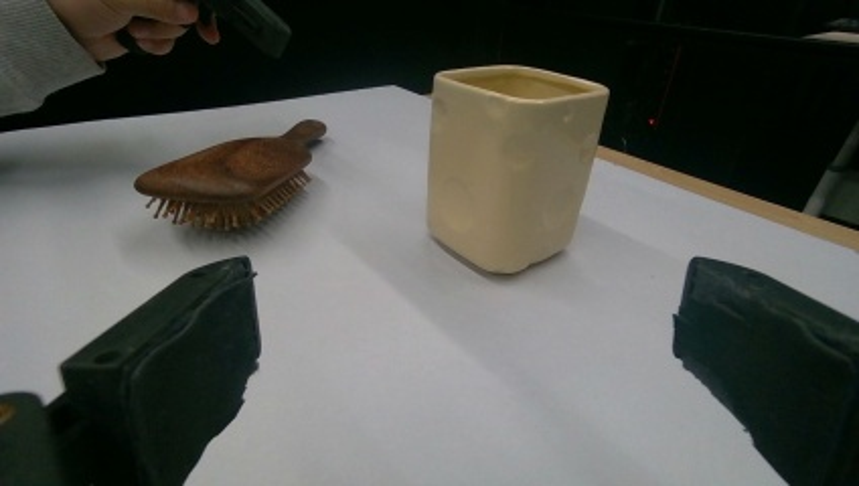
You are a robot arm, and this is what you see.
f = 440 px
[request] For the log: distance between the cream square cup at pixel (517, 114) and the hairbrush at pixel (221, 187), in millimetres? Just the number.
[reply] 179
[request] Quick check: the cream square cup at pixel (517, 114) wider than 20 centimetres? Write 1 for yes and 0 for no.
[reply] 0
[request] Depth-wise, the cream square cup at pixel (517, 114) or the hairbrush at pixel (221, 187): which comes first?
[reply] cream square cup
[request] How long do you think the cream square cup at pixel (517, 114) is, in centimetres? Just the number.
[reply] 14
